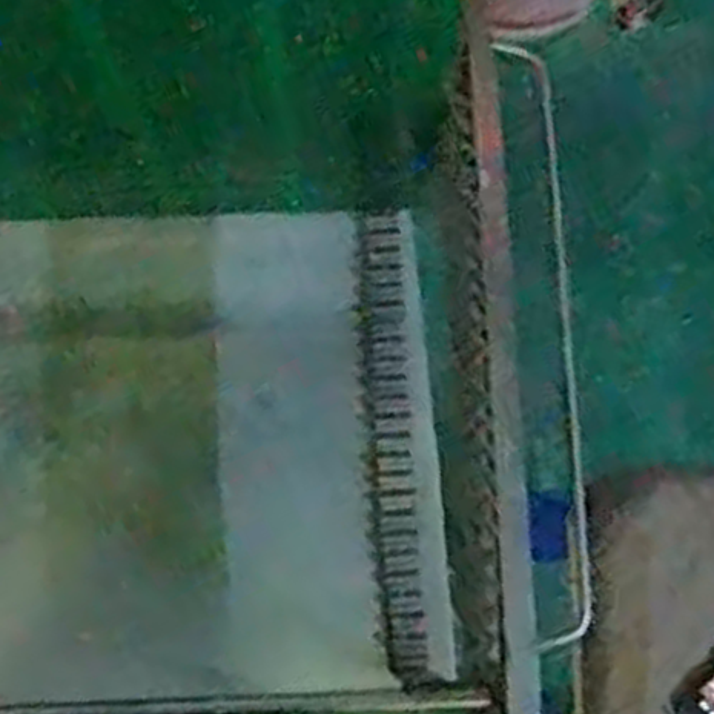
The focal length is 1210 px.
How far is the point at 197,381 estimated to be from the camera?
0.880 metres

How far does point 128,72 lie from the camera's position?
0.813m

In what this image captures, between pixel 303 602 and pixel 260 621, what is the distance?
33 millimetres

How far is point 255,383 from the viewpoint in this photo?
880mm

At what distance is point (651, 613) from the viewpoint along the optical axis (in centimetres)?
92.1

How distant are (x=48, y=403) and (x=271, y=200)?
22.1 cm

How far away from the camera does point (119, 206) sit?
887 millimetres

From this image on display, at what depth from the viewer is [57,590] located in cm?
83.5

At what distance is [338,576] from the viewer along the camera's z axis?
83.8cm

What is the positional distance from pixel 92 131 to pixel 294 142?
141 mm

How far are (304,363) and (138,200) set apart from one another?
0.170 meters

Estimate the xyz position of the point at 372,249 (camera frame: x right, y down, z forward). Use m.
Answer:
(0.011, -0.078, 0.889)

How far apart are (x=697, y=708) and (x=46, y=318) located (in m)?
0.560

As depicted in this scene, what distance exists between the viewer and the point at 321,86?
84.4 centimetres

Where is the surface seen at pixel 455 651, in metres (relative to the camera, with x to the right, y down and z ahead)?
(0.067, 0.201, 0.817)

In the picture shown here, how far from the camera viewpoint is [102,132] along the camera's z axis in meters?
0.843

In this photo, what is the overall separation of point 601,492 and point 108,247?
42.8 centimetres

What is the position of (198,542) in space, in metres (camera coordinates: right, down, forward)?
(-0.112, 0.131, 0.845)
